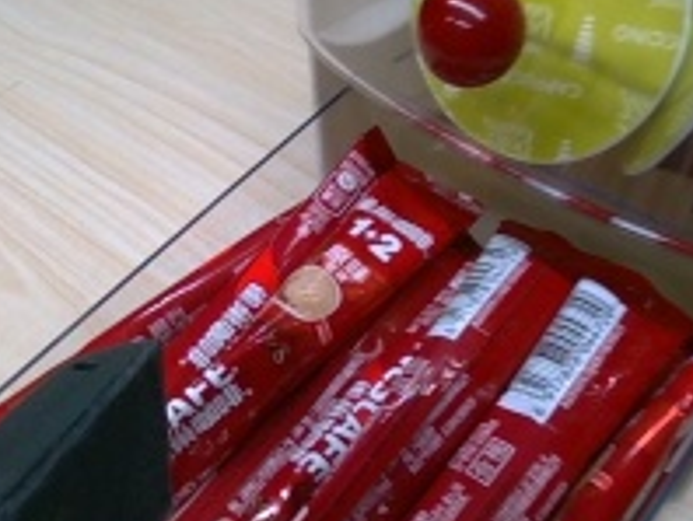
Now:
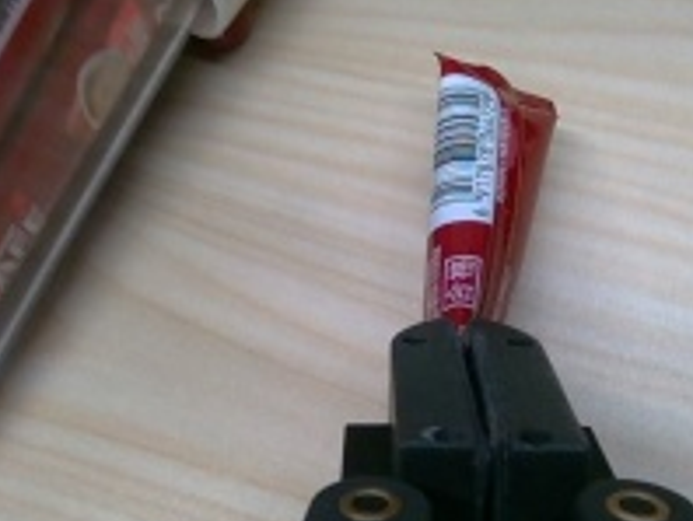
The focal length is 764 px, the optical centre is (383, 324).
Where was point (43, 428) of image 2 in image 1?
out of view
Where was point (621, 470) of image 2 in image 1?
out of view
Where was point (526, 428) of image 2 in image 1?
on the gripper
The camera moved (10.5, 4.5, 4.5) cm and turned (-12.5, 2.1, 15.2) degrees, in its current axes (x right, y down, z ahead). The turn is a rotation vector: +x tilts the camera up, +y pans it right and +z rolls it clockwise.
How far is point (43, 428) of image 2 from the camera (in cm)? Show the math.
In image 1: out of view, so can't triangulate
Depth by eye: about 14.5 cm
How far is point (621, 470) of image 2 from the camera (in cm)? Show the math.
In image 1: out of view, so can't triangulate
Depth by eye: about 13.1 cm
